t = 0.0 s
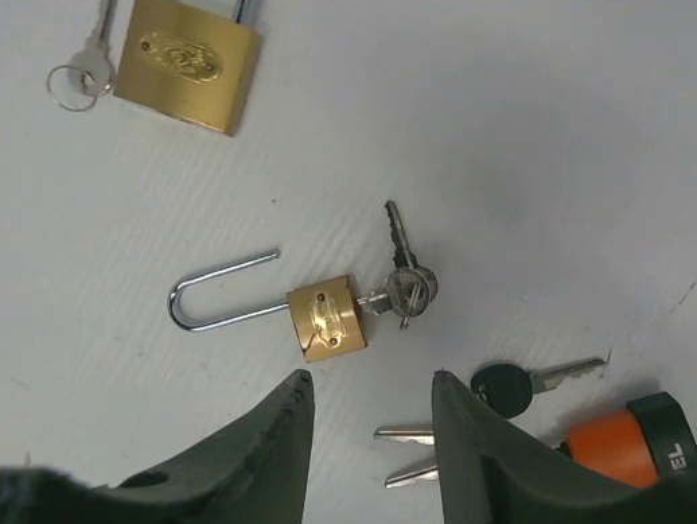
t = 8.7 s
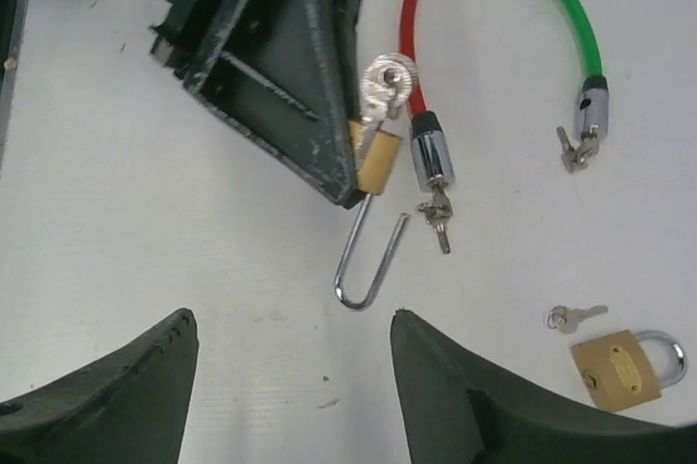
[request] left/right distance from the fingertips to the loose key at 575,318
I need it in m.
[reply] It comes to 0.198 meters right.
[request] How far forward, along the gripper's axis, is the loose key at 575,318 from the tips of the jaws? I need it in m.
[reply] Still 0.110 meters.
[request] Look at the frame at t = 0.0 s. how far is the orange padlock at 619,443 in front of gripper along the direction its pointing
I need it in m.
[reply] 0.006 meters ahead.
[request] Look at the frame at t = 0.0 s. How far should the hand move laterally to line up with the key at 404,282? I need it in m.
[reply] Estimate: 0.011 meters right.
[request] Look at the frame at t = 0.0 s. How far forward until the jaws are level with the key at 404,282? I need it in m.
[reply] Approximately 0.062 meters.
